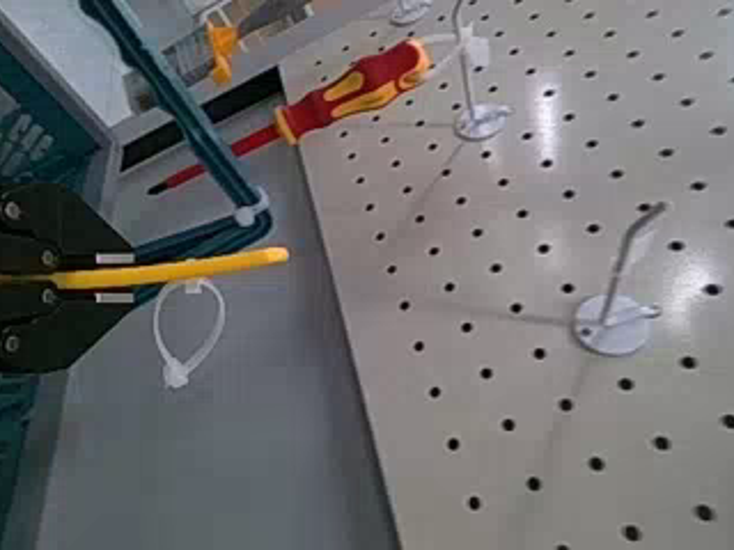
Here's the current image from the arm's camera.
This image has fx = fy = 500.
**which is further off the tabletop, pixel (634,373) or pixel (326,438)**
pixel (634,373)

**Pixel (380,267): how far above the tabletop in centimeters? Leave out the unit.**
2.7

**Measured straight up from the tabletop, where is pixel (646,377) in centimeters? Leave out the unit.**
2.7

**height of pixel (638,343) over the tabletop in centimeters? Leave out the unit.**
3.0

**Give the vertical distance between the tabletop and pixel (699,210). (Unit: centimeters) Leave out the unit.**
2.7

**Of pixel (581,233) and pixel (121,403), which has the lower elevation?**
pixel (121,403)

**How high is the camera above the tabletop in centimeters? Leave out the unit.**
28.8

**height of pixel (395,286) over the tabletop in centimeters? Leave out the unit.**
2.8

